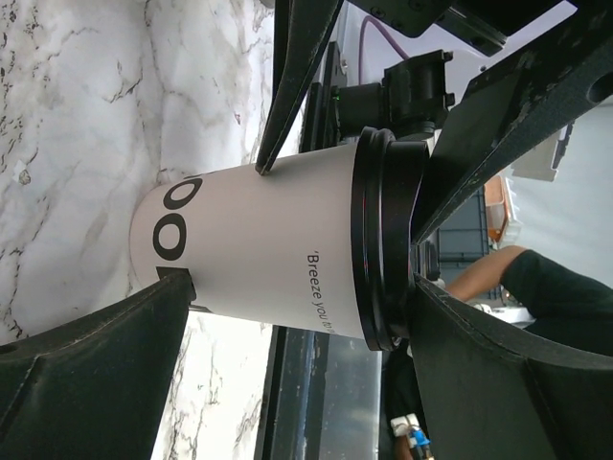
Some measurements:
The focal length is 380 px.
1. Could you figure out which of the point at (507,115) and the point at (208,109) is farther away?
I'd go with the point at (208,109).
2. Could you figure out which of the point at (55,251) and the point at (76,420) is farther away?
I'd go with the point at (55,251).
3. how far apart the point at (423,379) and the point at (62,86)
Looks like 16.2 cm.
4. The point at (55,251) and the point at (507,115): distance?
~15.8 cm
